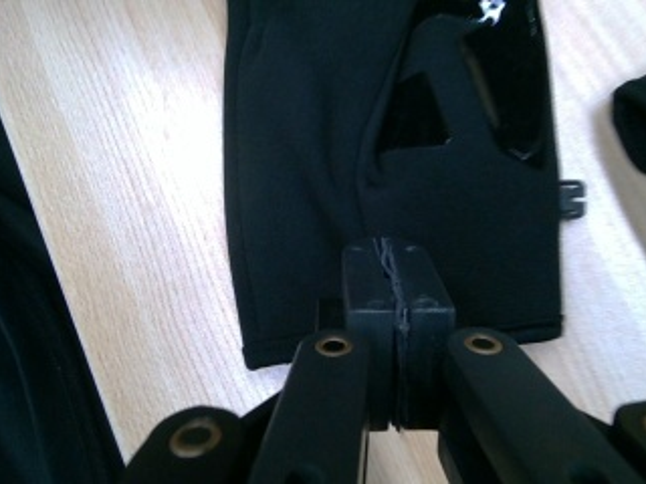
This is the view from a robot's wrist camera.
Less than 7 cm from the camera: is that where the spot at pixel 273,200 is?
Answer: No
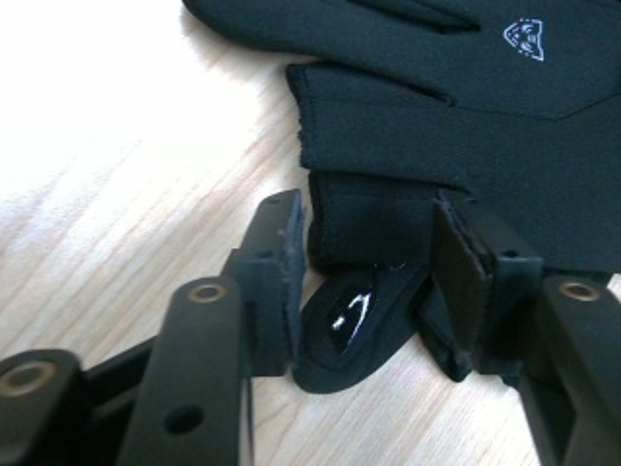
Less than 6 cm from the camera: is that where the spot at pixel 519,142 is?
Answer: No
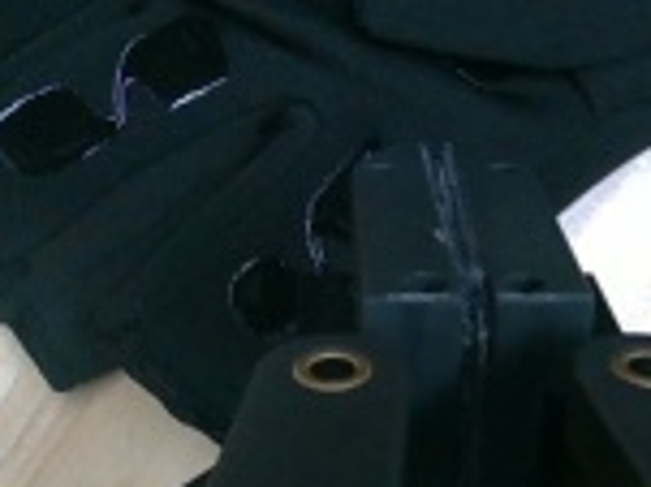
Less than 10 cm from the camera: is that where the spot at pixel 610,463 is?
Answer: Yes
